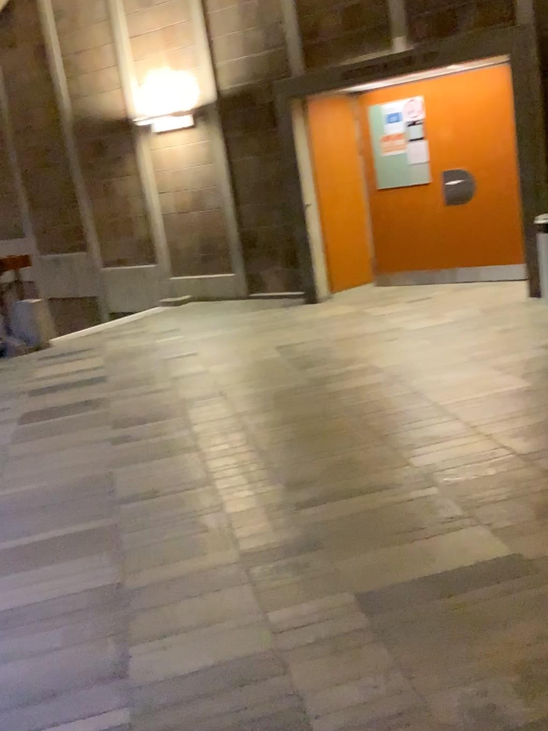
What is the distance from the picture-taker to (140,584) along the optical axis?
3.20 meters

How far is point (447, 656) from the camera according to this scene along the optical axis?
2431 mm

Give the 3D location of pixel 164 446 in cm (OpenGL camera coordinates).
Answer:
(-59, -44, -473)

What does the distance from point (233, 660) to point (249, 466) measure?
1.65 m

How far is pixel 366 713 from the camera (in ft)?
7.38

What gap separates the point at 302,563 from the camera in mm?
3148

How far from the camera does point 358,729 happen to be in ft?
7.19

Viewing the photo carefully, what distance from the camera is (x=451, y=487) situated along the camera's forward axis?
3602 mm

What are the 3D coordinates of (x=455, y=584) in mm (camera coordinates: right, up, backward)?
(600, -721, -2820)

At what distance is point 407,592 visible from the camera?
2825mm

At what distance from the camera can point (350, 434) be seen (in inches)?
175

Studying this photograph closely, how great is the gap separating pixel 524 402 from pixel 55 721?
2.93 metres

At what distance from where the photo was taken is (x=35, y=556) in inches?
143

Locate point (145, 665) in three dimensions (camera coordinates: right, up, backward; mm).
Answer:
(-392, -912, -2658)
